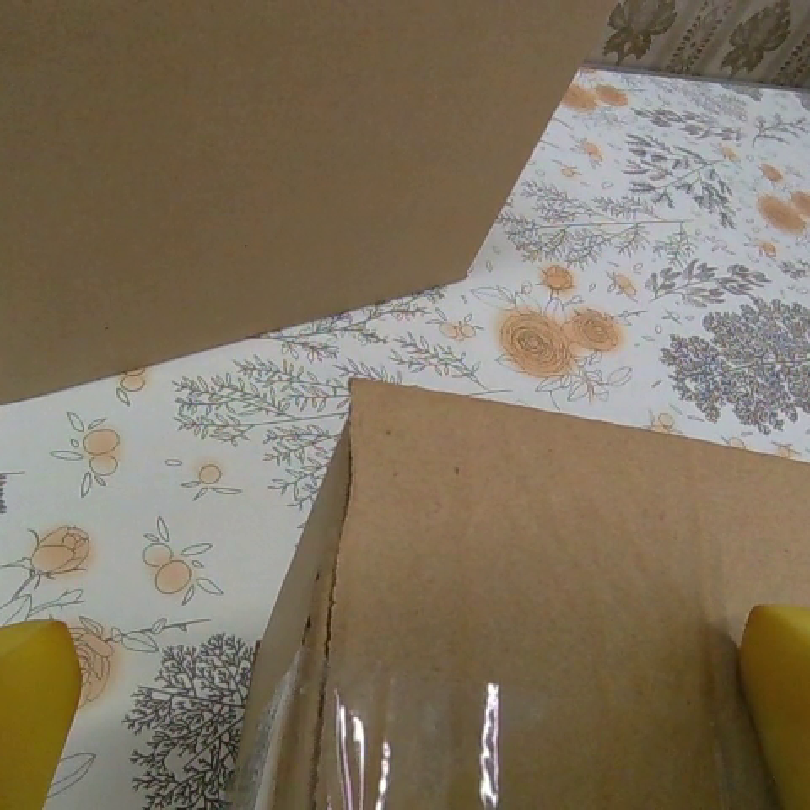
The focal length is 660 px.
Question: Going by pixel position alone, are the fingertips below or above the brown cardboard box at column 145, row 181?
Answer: The fingertips appear below the brown cardboard box at column 145, row 181 in the photo.

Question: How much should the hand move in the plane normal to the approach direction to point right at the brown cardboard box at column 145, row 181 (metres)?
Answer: You'd move 0.076 m left and 0.047 m up.

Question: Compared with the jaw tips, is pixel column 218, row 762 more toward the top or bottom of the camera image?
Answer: Pixel column 218, row 762 is nearer the bottom of the camera image than the jaw tips.

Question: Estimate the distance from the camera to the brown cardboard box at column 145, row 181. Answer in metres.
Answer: Around 0.196 m.

